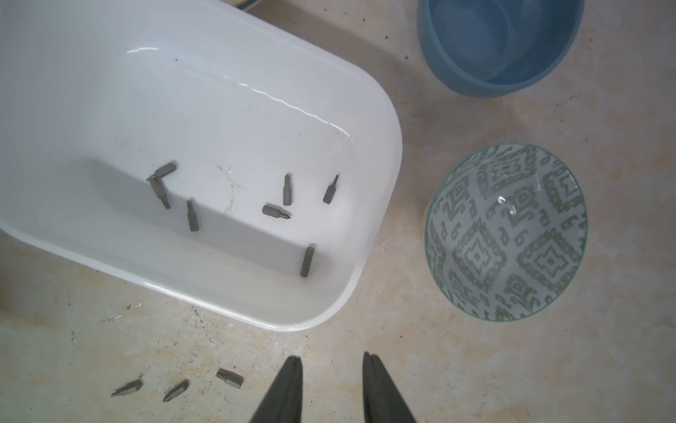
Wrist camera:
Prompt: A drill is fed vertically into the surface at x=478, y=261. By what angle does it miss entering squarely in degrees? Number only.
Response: 23

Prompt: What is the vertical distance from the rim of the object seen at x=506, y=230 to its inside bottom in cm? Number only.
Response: 5

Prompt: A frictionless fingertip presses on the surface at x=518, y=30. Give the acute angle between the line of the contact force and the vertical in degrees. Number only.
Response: 50

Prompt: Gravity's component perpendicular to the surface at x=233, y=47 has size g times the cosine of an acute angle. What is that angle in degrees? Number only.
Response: 79

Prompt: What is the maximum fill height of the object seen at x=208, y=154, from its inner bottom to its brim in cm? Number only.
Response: 6

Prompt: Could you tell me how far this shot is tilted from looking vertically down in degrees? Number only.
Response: 5

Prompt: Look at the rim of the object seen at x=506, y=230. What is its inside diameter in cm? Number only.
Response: 11

